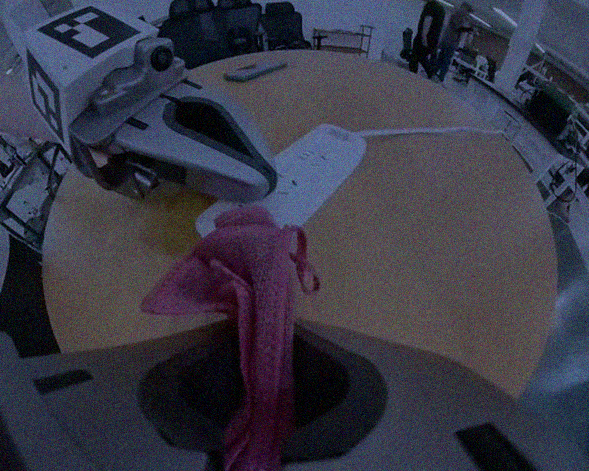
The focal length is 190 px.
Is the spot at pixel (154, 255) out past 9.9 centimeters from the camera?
Yes
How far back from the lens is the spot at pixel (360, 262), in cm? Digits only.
15.5
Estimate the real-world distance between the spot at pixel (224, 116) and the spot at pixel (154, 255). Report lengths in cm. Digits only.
13.5
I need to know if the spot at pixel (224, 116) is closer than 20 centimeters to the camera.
Yes
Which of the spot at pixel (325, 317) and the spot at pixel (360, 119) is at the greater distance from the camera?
spot at pixel (360, 119)
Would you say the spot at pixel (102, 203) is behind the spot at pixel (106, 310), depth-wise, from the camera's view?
Yes
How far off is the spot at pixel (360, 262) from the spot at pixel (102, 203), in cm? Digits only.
30.8
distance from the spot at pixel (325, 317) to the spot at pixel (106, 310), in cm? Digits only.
18.8
